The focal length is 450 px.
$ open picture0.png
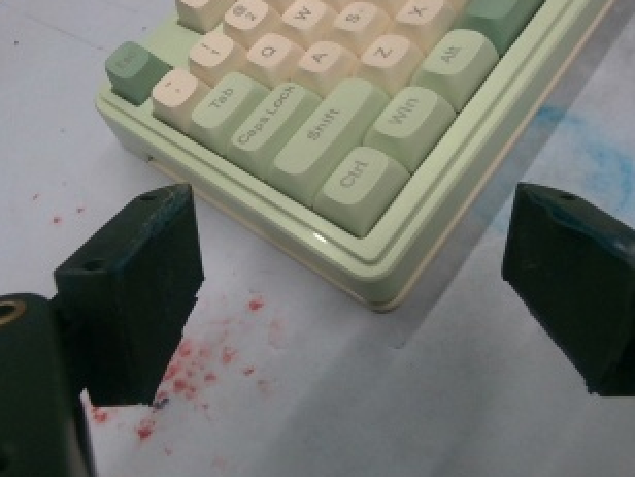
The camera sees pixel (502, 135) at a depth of five inches.
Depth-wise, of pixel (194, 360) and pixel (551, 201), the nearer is pixel (551, 201).
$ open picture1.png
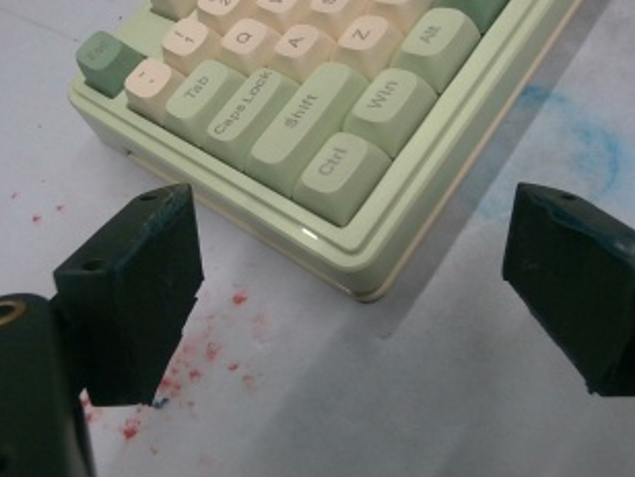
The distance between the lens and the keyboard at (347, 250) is four inches.
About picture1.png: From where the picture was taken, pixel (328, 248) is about five inches away.
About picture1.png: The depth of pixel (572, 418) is four inches.
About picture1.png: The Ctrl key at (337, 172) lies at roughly four inches from the camera.
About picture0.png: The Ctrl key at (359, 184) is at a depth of five inches.
